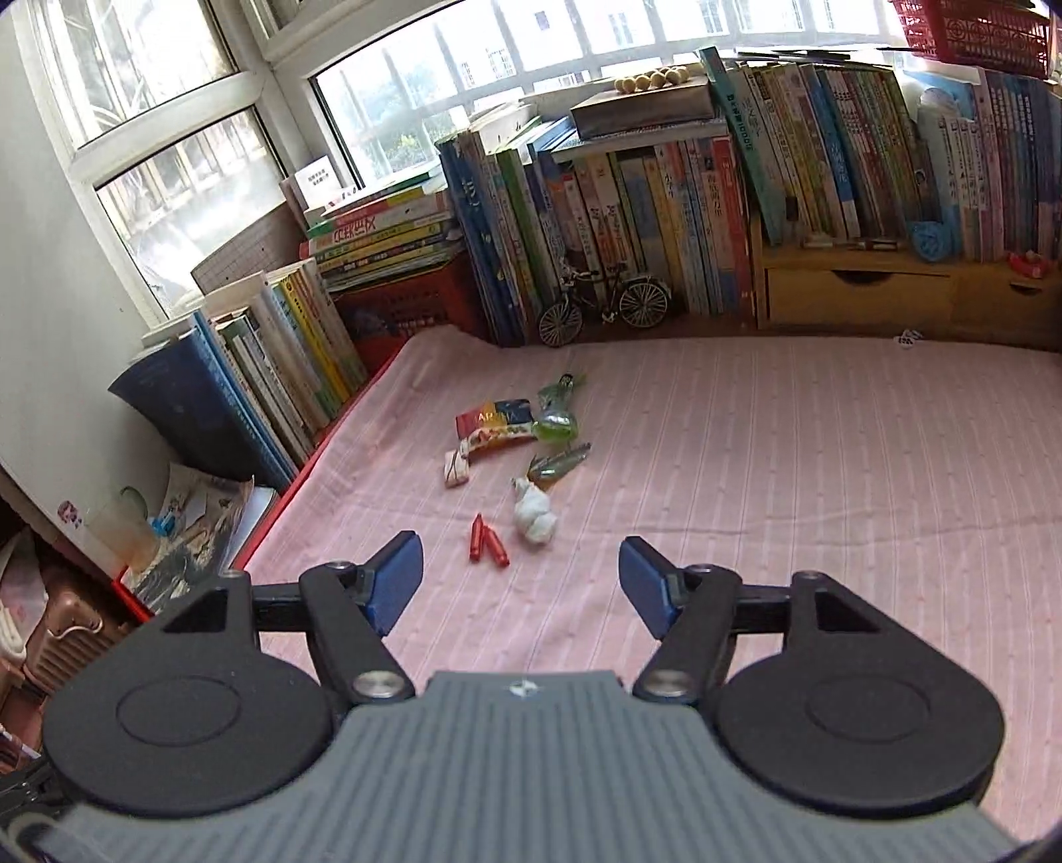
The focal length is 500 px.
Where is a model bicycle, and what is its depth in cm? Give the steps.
Position in the image: (639, 298)
Edges: (542, 314), (667, 287)
Apparent size = sqrt((667 - 542)**2 + (314 - 287)**2) = 128 px
Physical size ~ 16.1 cm
Depth = focal length * physical size / apparent size = 500 * 16.1 / 128 = 62.9 cm
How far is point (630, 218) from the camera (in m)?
0.547
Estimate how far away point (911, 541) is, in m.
0.290
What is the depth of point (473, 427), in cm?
52.3
